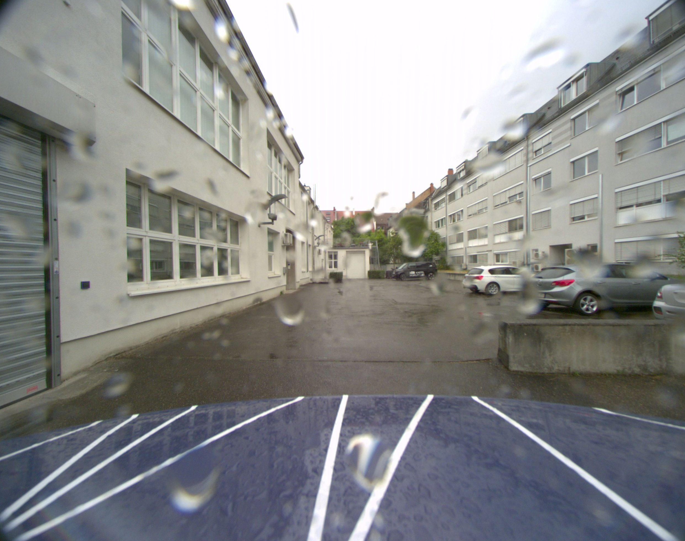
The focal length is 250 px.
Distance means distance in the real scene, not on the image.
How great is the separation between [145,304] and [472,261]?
33.0m

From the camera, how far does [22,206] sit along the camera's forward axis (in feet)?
9.84

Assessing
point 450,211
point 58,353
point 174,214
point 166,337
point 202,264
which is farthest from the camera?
point 450,211

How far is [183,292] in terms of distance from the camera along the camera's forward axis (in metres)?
5.90

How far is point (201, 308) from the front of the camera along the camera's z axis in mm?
6278

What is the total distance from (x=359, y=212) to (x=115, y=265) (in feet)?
209

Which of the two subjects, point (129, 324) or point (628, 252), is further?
point (628, 252)

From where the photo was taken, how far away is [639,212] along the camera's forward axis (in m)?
14.1

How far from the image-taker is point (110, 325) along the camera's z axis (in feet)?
13.3

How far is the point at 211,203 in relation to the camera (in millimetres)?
6736

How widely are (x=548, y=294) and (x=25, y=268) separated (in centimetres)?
1099

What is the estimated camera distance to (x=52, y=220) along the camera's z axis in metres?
3.30

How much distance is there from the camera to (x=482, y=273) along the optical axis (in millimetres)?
12353

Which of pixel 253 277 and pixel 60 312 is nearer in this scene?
pixel 60 312

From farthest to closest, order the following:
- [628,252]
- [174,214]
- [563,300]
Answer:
[628,252]
[563,300]
[174,214]

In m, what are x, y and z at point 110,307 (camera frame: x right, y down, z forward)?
(-3.68, 0.59, 4.05)

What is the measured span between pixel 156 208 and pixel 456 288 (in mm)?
16888

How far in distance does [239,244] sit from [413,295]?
29.5 feet

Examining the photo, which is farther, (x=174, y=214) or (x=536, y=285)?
(x=536, y=285)

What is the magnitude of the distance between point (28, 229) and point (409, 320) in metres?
7.43

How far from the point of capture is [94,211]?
3.81 m

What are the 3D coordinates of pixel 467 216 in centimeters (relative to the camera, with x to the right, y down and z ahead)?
(1607, -690, 3194)

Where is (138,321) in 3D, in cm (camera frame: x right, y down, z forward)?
(-364, 91, 456)
